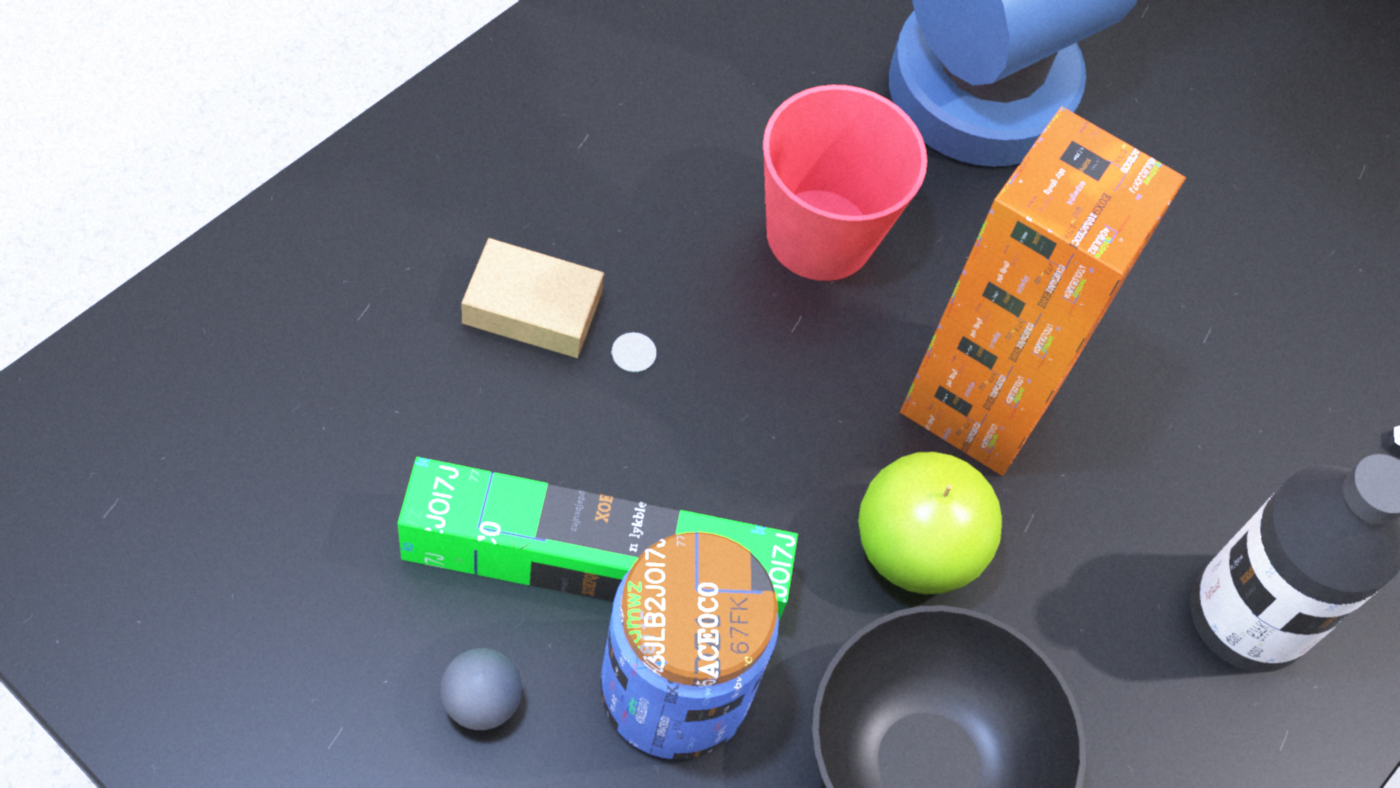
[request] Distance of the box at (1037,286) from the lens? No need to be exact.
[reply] Close to 33 in.
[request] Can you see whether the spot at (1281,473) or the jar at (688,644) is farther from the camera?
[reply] The spot at (1281,473), I'd say.
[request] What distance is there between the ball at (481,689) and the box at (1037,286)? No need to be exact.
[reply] 13 in or so.
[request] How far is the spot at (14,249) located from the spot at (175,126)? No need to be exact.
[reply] Best guess: 9 in.
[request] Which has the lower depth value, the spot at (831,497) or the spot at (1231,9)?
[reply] The spot at (831,497), I think.
